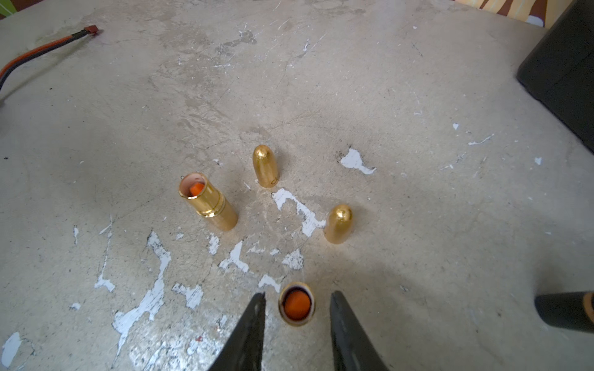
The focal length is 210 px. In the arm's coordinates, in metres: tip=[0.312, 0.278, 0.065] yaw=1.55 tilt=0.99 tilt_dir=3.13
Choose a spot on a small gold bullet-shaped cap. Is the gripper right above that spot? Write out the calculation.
Small gold bullet-shaped cap: at (263, 157)
Where the gripper would land: (296, 303)
Gap right in the picture ≈ -0.026 m
Gap up in the picture ≈ 0.088 m
Picture right, in the arm's axes = (cos(yaw), sin(yaw)) = (cos(1.55), sin(1.55)) = (0.021, 1.000)
Picture up, in the arm's axes = (-sin(yaw), cos(yaw)) = (-1.000, 0.021)
Move = gap right * picture right + gap up * picture up = -0.026 * (0.021, 1.000) + 0.088 * (-1.000, 0.021) = (-0.089, -0.024) m
New position = tip + move = (0.312, 0.278) + (-0.089, -0.024) = (0.223, 0.254) m
Distance to move = sqrt((-0.089)^2 + (-0.024)^2) = 0.092 m
Lined up (within 0.02 m)? 0.092 >= 0.02, so no
